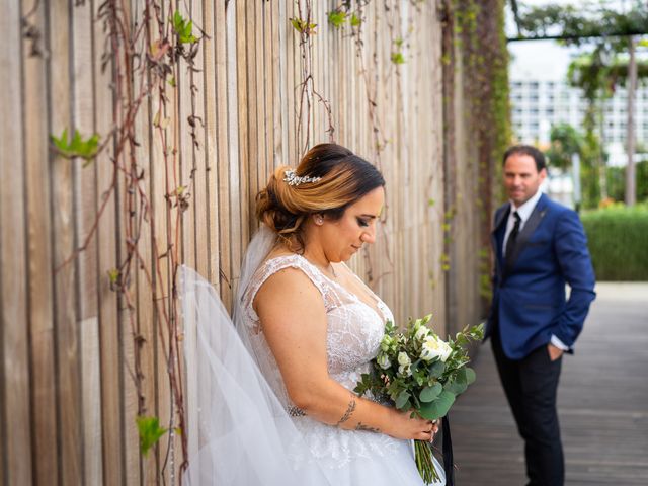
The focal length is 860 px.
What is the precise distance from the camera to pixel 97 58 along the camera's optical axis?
1.67 m

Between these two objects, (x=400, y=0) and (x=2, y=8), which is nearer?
(x=2, y=8)

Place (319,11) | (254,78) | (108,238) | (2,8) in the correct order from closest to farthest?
(2,8), (108,238), (254,78), (319,11)

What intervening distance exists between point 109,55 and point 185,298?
2.02 ft

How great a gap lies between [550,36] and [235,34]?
9920 mm

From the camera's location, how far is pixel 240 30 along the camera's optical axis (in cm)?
241

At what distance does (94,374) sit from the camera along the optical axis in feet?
5.53

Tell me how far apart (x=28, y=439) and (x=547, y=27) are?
11.1 metres

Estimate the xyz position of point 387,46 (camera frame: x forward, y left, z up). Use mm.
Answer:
(4371, -320, 995)

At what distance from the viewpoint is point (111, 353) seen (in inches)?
69.0

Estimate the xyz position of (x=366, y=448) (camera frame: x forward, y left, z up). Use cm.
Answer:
(235, -11, -56)

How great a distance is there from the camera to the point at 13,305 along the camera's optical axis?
143 centimetres

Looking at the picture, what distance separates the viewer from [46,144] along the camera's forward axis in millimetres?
1511

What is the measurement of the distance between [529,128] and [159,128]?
5598 cm

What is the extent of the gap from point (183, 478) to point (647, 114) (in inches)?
2022

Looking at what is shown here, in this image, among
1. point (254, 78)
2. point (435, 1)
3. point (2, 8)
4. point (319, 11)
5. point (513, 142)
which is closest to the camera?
point (2, 8)

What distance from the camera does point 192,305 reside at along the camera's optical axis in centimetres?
208

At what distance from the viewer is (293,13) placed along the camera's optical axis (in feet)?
9.43

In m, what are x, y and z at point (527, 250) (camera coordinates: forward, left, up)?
(4.25, -1.00, -0.04)

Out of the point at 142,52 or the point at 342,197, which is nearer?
the point at 142,52

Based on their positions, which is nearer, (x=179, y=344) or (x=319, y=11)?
(x=179, y=344)

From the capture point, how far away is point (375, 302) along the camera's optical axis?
2607 millimetres

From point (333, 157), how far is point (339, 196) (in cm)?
11
